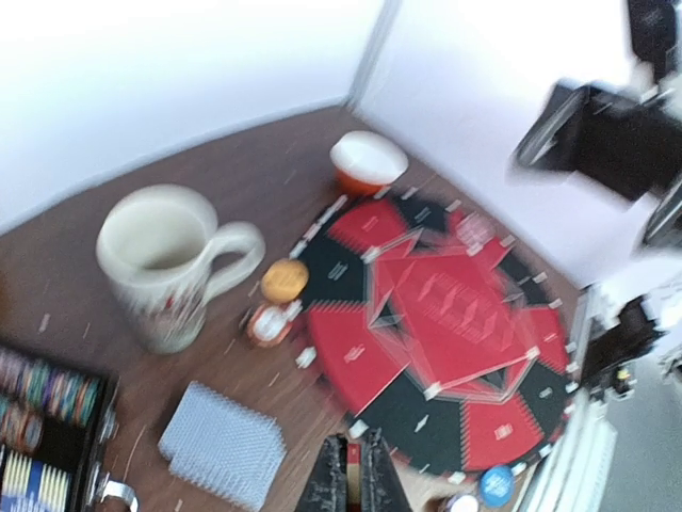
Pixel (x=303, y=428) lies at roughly 32.7 centimetres from the camera.
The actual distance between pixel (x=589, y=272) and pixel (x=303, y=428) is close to 67.1 centimetres.
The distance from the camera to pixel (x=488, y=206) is 71.1 centimetres.
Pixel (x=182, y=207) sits 28.0 centimetres from the camera.
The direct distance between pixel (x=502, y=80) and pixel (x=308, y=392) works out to 66.6 centimetres.
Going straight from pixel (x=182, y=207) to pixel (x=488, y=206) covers 61.6 centimetres.
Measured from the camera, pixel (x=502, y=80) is 61.4 centimetres away.
